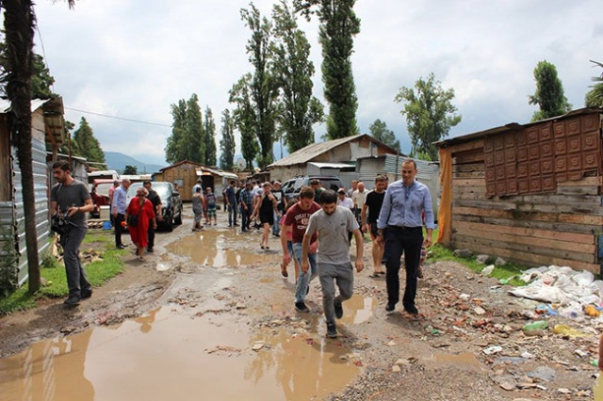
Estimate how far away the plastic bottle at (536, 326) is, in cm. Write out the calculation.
Opposite edges: (522, 327), (547, 323)
Physical span ~ 31.1 cm
Span in the image = sqrt((547 - 522)**2 + (327 - 323)**2) = 25 px
Focal length ~ 420 px
Depth = focal length * physical span / span in the image = 420 * 31.1 / 25 = 522.5 cm
